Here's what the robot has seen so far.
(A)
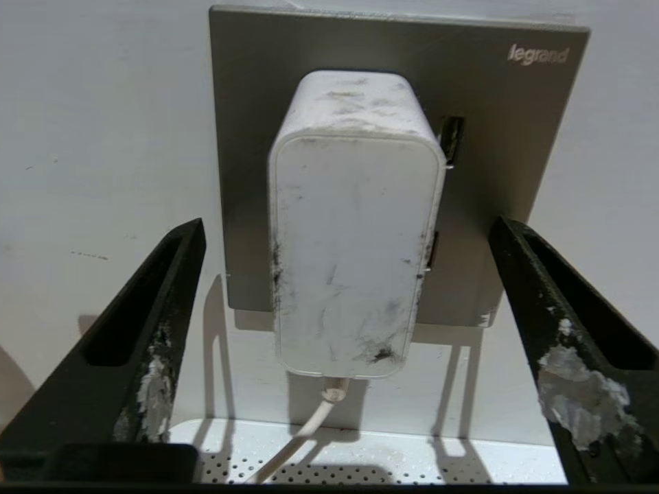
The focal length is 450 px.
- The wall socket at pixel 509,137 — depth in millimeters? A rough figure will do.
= 121
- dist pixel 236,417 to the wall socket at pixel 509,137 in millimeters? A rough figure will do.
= 160
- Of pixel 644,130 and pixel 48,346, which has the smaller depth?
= pixel 644,130
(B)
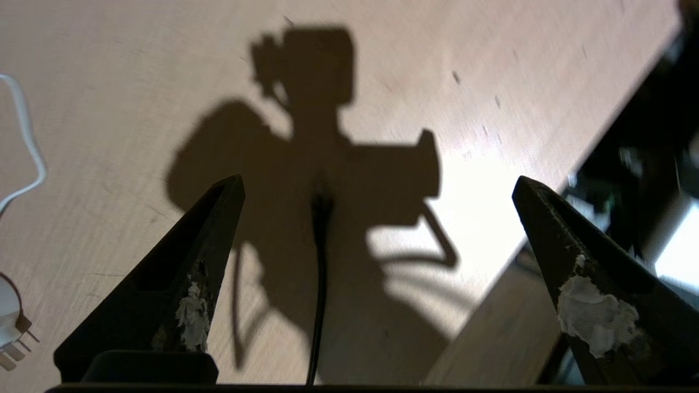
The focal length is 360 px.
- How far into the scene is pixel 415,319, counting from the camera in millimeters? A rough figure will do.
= 266
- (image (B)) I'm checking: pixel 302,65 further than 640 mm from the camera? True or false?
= False
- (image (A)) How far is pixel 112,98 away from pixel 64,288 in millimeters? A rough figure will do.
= 75
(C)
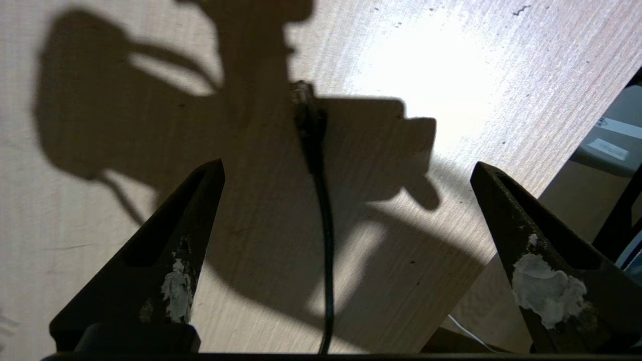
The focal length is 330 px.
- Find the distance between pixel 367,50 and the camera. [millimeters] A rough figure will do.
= 155
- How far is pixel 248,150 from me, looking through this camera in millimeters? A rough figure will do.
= 184
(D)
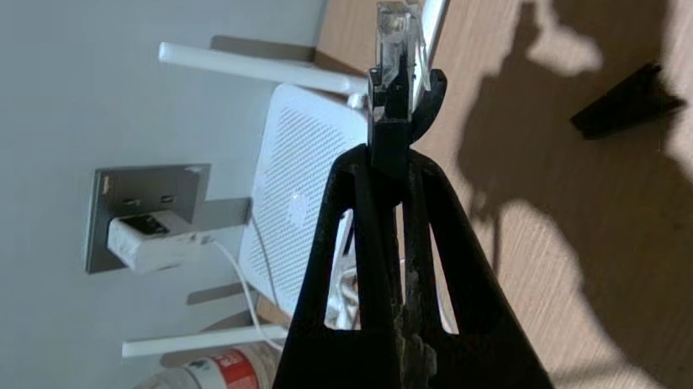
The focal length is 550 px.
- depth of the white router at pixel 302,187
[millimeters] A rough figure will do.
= 522
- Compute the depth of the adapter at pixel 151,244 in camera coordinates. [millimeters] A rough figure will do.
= 424
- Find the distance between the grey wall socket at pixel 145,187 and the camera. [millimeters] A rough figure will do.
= 440
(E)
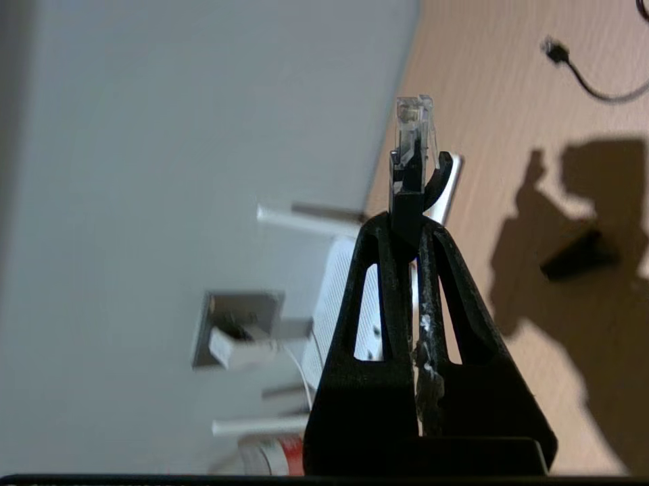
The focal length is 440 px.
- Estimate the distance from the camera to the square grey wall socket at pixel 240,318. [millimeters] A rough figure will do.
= 512
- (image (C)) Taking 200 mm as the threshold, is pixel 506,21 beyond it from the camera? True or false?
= False
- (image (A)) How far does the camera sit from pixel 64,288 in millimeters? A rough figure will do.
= 159
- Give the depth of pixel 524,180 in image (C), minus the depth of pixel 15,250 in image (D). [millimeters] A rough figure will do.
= -216
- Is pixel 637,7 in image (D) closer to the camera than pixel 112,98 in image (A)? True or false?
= False
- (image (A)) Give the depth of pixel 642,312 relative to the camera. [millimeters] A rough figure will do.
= 157
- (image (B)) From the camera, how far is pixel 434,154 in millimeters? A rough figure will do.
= 253
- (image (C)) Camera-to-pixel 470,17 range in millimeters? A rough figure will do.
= 149
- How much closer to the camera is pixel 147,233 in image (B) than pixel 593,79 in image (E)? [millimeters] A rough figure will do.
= 96
